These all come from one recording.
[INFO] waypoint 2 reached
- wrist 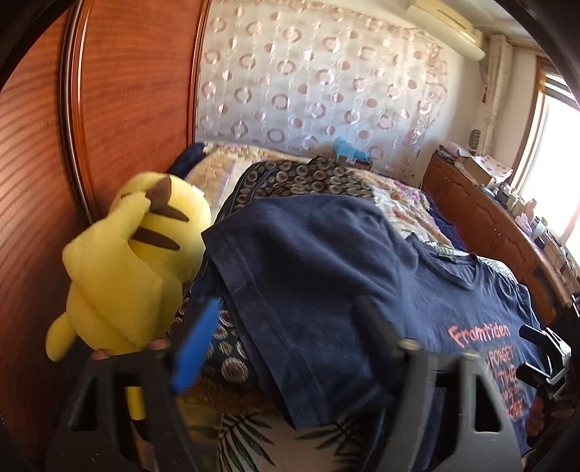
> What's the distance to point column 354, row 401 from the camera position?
Around 11.1 centimeters.
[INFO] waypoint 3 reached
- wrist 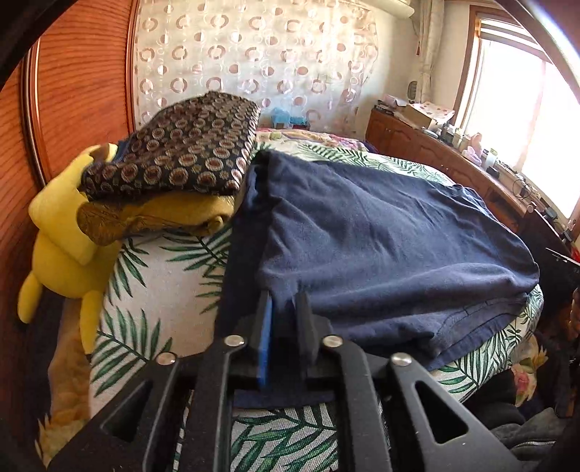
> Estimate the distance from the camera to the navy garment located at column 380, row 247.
19.7 centimeters or so.
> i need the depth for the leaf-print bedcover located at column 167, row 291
The depth is 15.5 centimeters.
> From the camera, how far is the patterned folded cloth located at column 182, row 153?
Its depth is about 16.5 centimeters.
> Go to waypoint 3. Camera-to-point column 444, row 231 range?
I'd say 25.1 centimeters.
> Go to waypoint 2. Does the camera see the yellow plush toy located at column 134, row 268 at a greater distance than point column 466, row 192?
no
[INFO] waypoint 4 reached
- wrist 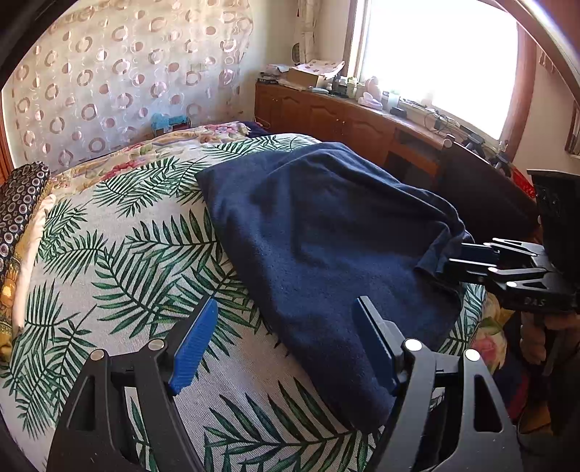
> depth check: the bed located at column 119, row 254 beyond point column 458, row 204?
no
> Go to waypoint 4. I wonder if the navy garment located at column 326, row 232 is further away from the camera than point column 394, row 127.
no
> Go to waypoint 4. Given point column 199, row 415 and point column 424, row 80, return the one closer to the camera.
Closer: point column 199, row 415
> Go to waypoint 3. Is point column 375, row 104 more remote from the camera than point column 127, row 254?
yes
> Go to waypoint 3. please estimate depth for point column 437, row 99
It's 141.2 centimeters away.
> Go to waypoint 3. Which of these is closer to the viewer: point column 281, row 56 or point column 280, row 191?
The nearer one is point column 280, row 191.
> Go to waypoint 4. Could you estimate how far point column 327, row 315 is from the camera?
About 14.1 centimeters.
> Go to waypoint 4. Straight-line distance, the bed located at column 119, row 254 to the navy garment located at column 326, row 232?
Looks like 20.5 centimeters.
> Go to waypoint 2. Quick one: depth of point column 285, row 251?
Approximately 16.9 centimeters.
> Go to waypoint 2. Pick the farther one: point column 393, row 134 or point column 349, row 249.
That's point column 393, row 134.
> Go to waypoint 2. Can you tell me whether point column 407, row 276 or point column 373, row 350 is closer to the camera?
Point column 373, row 350 is closer.
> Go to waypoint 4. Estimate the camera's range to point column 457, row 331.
Looks like 15.5 centimeters.
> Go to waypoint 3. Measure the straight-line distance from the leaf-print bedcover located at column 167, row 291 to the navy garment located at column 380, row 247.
It's about 18.9 centimeters.
